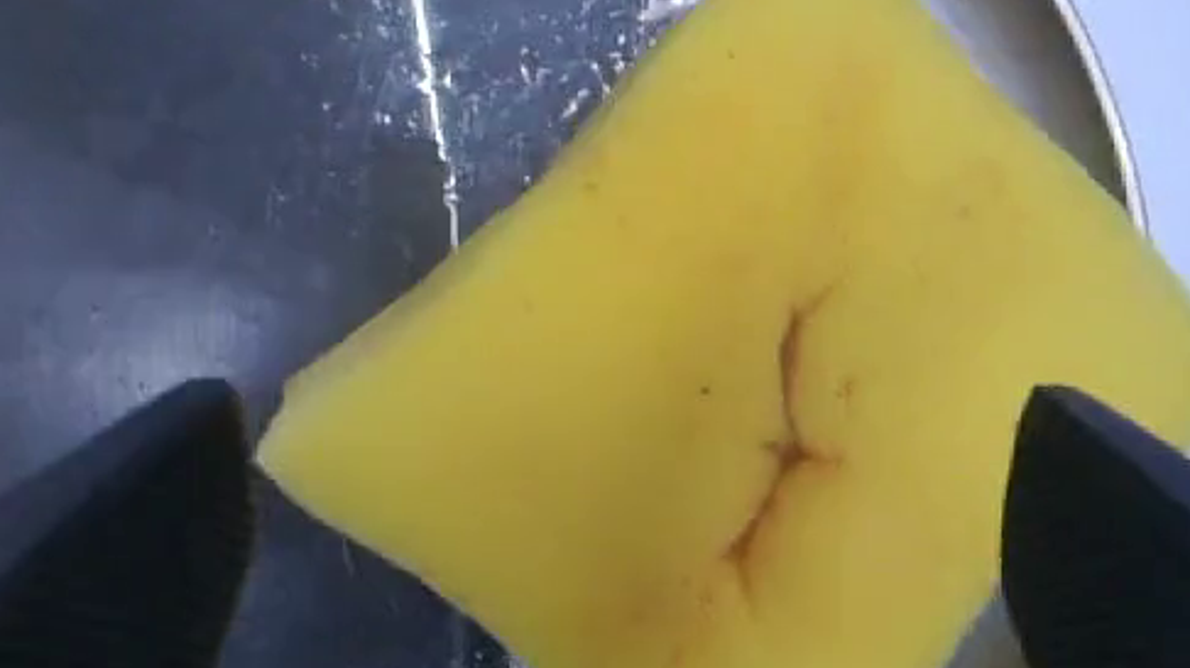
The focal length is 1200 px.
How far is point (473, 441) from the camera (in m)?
0.176
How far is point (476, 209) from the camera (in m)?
0.236
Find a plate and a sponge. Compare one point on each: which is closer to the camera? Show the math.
Plate: at (130, 101), depth ≈ 23.2 cm
Sponge: at (789, 419), depth ≈ 18.5 cm
Compare the depths: 18.5 < 23.2
Answer: sponge
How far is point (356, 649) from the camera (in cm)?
23.0
